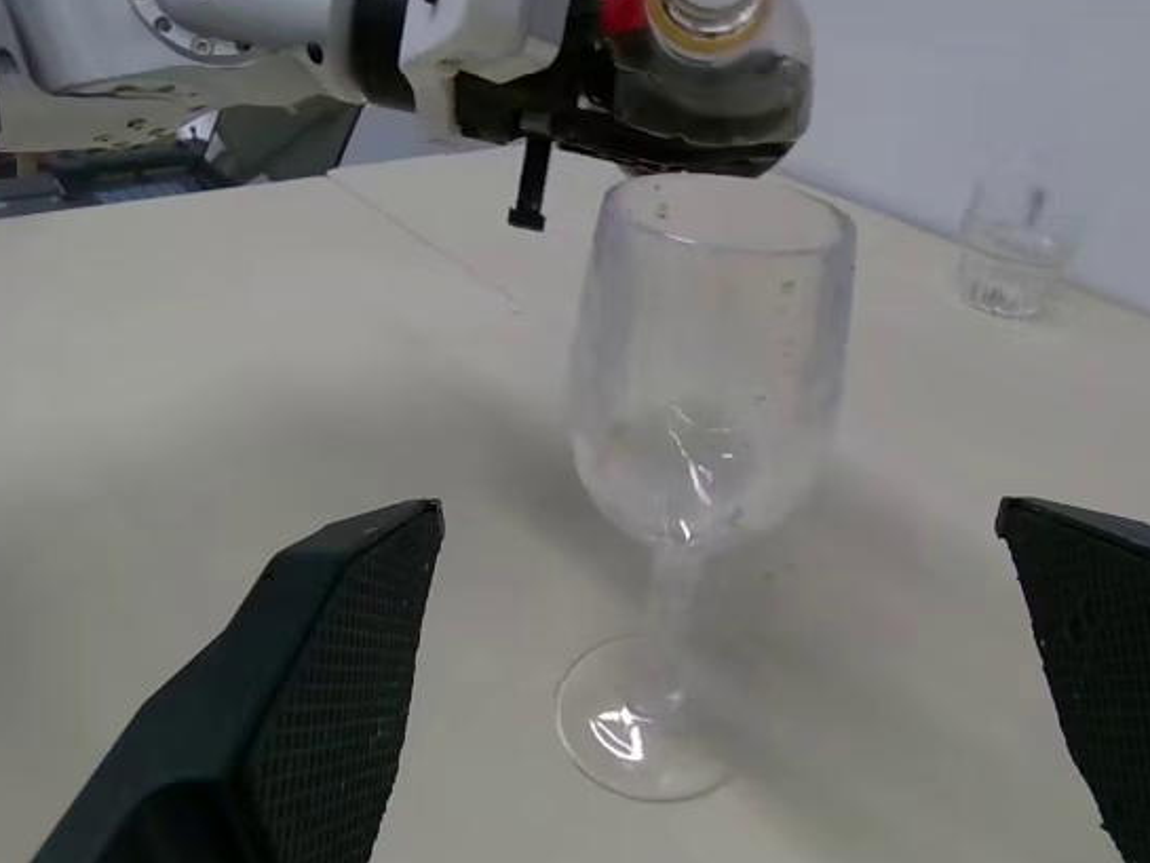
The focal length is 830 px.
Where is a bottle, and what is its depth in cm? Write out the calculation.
Position in the image: (705, 32)
Edges: (608, 43), (811, 43)
Apparent size = 811 - 608 = 203 px
True size ≈ 5.7 cm
Depth = focal length · true size / apparent size = 830 · 5.7 / 203 = 23.3 cm
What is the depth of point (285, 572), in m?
0.07
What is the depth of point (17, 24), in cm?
23.0
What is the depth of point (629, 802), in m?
0.26
